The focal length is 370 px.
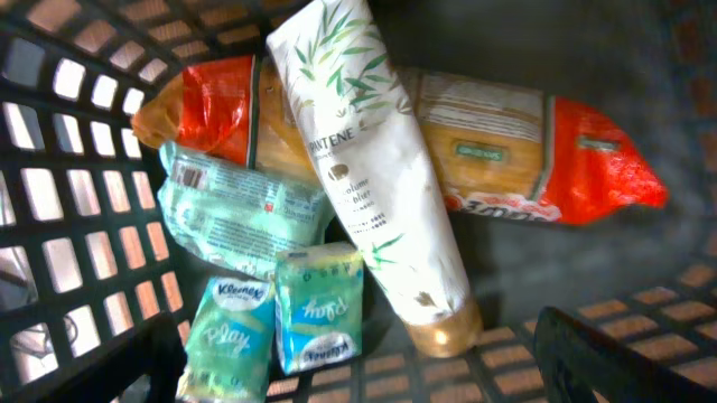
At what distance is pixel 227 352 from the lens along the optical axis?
21.5cm

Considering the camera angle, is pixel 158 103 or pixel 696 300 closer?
pixel 158 103

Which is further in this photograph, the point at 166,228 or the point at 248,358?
the point at 166,228

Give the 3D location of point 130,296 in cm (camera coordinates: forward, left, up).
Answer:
(20.9, 13.3, -5.4)

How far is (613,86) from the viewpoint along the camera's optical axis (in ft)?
0.81

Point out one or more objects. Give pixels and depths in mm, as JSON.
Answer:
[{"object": "orange pasta bag", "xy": [527, 146], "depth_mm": 210}, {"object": "Pantene tube", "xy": [370, 157], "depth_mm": 196}, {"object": "mint wipes packet", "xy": [234, 218], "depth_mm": 231}]

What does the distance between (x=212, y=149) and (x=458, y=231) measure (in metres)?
0.17

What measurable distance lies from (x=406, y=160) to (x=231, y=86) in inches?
4.12

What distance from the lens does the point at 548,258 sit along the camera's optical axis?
0.25 m

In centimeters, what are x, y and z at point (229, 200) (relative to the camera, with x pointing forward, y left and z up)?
(23.3, 8.4, 0.1)

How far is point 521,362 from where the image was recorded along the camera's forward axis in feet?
0.68

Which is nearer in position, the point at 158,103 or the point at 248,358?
the point at 158,103

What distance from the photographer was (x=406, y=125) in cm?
19.9

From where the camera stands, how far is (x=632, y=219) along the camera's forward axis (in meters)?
0.25

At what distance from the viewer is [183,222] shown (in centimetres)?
22.8

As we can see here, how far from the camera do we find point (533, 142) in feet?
0.69

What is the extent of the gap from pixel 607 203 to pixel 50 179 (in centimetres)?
29.5

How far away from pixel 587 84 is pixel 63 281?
1.093 ft
